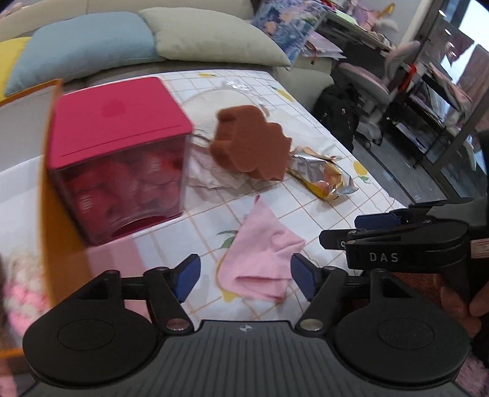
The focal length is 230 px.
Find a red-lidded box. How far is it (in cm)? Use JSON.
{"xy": [119, 140], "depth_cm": 13.8}
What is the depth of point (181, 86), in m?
0.429
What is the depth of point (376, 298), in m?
0.065
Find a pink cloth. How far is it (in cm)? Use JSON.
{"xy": [255, 267], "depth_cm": 22.5}
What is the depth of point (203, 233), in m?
0.245
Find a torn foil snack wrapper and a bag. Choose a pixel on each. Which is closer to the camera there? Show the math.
Torn foil snack wrapper: at (321, 175), depth ≈ 31.4 cm
Bag: at (333, 111), depth ≈ 80.9 cm
Comparison: 31.4 < 80.9
Closer: torn foil snack wrapper
